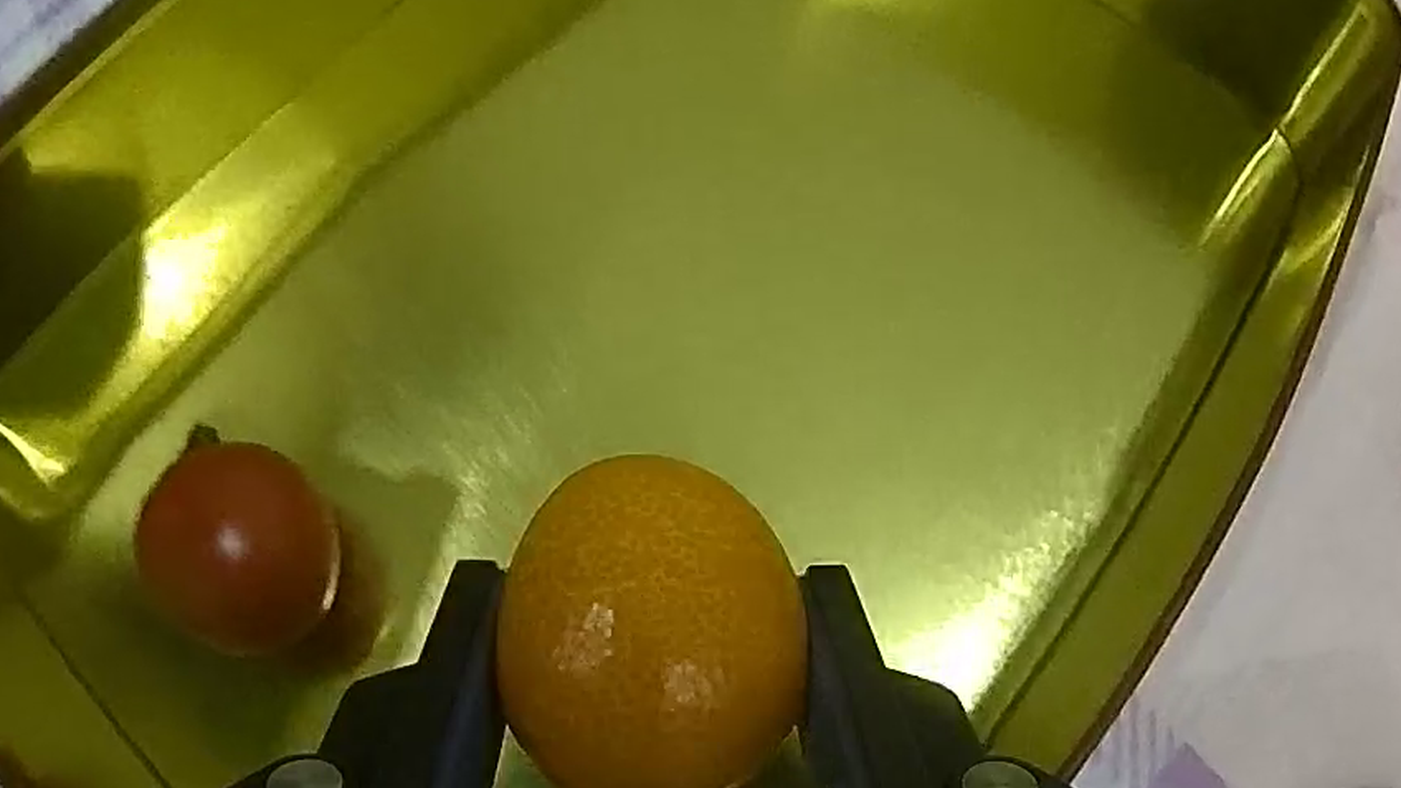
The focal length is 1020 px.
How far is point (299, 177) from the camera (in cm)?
18.7
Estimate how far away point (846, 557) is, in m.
0.15
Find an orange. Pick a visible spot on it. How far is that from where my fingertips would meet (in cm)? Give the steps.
Where the fingertips would meet: at (655, 609), depth ≈ 12.9 cm
Orange: at (651, 631), depth ≈ 9.4 cm
Ahead = object depth − fingertip depth = 9.4 − 12.9 = -3.5 cm
Right of the fingertips ≈ -0.1 cm
Down from the fingertips ≈ -0.8 cm
Distance = √(ahead² + right² + down²) = √((-3.5)² + (-0.1)² + (-0.8)²) = 3.6 cm
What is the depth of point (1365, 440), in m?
0.16
